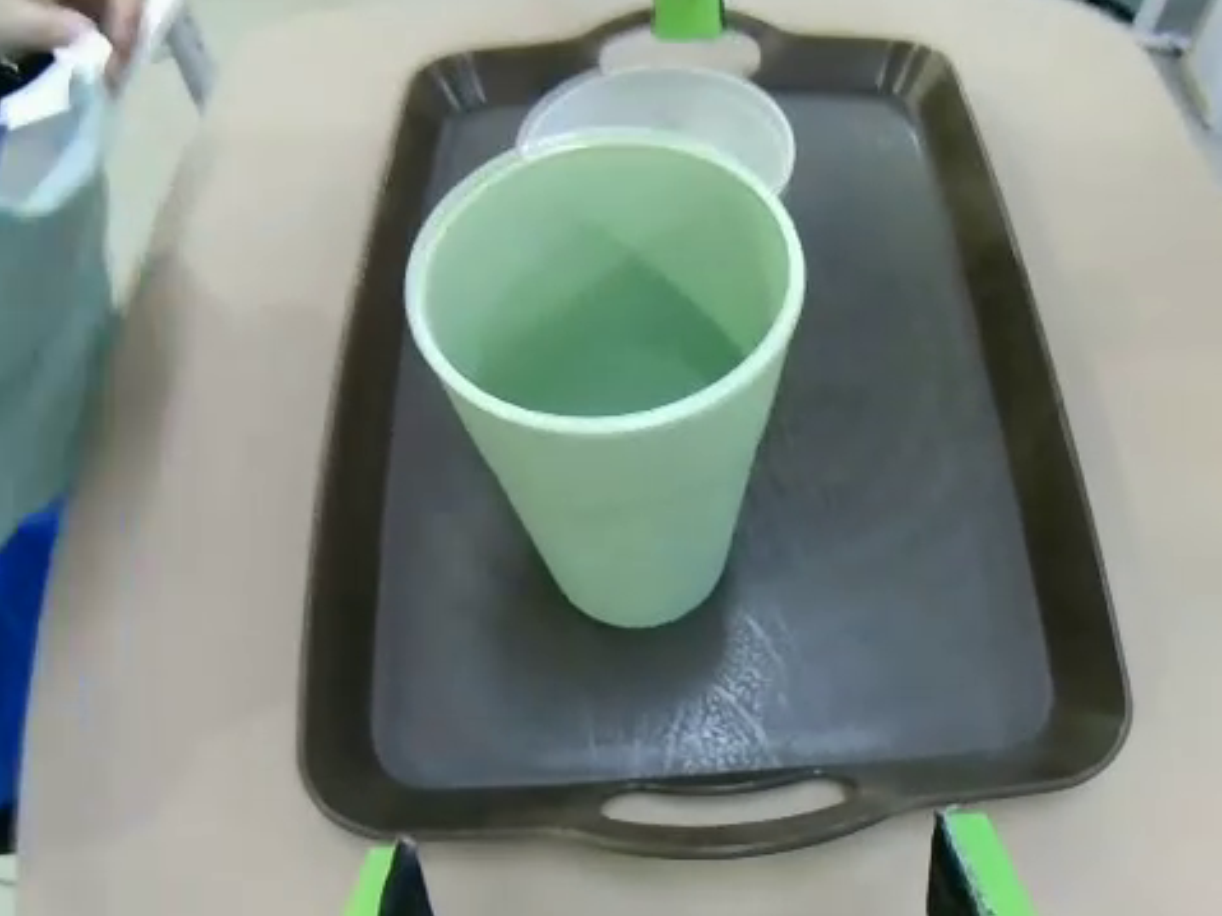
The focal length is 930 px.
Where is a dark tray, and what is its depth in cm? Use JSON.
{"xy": [906, 644], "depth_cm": 33.8}
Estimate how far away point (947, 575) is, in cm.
35.0
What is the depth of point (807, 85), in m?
0.455
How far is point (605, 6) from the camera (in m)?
0.484
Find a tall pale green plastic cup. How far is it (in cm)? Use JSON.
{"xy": [605, 287], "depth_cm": 25.5}
